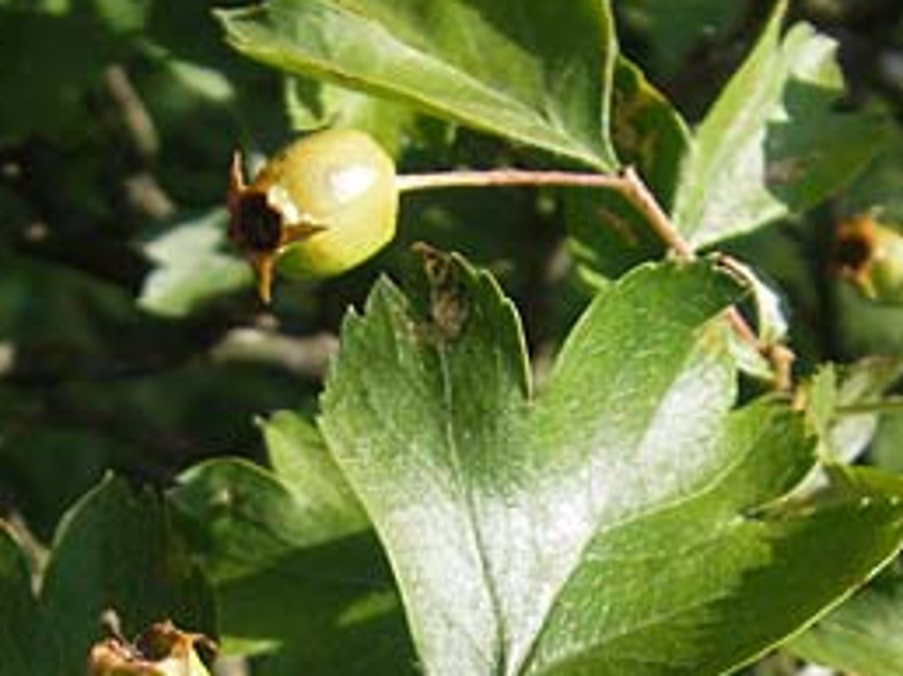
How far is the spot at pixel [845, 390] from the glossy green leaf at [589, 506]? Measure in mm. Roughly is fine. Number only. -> 22
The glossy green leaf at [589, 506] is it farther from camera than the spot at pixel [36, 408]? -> Nope.
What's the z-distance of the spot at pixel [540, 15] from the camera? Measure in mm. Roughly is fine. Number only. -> 252
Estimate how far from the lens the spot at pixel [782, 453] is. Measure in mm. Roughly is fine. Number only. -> 238
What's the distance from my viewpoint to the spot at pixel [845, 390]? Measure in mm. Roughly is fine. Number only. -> 251
